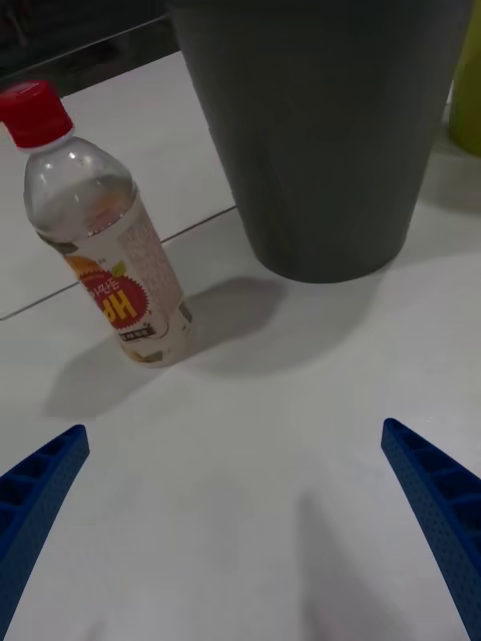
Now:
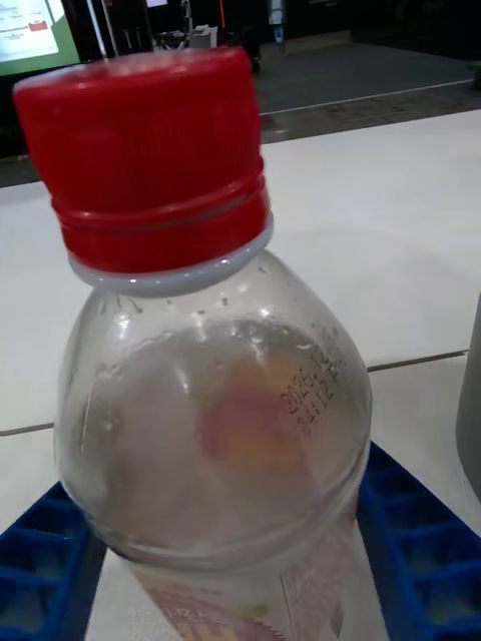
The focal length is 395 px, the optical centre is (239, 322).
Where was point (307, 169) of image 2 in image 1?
[144, 96]
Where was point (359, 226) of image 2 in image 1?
[189, 134]
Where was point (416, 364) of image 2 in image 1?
[229, 210]
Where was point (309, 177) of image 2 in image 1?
[147, 103]
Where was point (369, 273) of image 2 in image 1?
[198, 165]
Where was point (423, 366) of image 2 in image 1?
[233, 210]
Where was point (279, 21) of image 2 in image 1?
out of view
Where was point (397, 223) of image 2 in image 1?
hidden
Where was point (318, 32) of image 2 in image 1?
out of view
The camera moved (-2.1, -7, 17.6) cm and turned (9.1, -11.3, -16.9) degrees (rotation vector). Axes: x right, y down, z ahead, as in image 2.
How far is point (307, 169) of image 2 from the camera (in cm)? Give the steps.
Same point in image 1: (144, 96)
Lens distortion: small
Corrected for the turn = (144, 96) rotated by (-9.1, 11.3, 16.9) degrees = (281, 169)
Disparity in x = 281 - 307 = -26 px
Pixels from centre = 281 - 239 = 42 px
Depth = (focal length * move right - pixels from centre * move ahead) / disparity = (395 * (-2.1) - 42 * 17.6) / (-26) = (-829.5 - 739.2) / (-26) = -1568.7 / (-26) = 60.3 cm
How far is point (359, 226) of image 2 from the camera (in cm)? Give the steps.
Same point in image 1: (189, 134)
Lens distortion: small
Corrected for the turn = (189, 134) rotated by (-9.1, 11.3, 16.9) degrees = (312, 210)
Disparity in x = 312 - 359 = -47 px
Pixels from centre = 312 - 239 = 73 px
Depth = (focal length * move right - pixels from centre * move ahead) / disparity = (395 * (-2.1) - 73 * 17.6) / (-47) = (-829.5 - 1284.8) / (-47) = -2114.3 / (-47) = 45.0 cm
